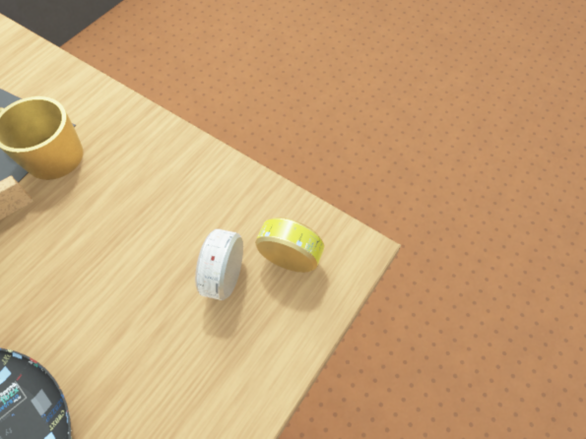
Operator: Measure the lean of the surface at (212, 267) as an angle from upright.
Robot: 62 degrees
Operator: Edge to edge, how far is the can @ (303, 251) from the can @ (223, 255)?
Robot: 0.7 inches
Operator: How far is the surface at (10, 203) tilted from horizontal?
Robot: 90 degrees
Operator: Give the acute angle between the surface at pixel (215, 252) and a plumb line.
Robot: 86 degrees
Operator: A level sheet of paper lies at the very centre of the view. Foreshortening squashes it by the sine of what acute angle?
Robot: 61 degrees
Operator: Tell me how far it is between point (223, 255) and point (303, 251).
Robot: 3.8 inches
